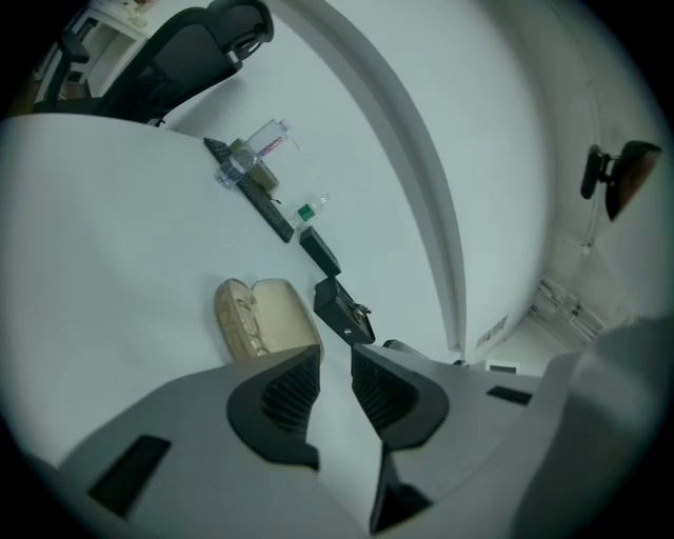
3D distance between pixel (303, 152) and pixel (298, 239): 405mm
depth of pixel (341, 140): 608mm
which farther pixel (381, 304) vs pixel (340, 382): pixel (381, 304)
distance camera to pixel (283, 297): 259mm
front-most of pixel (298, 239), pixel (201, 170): pixel (201, 170)
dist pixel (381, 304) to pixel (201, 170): 1163mm
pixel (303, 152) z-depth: 616mm
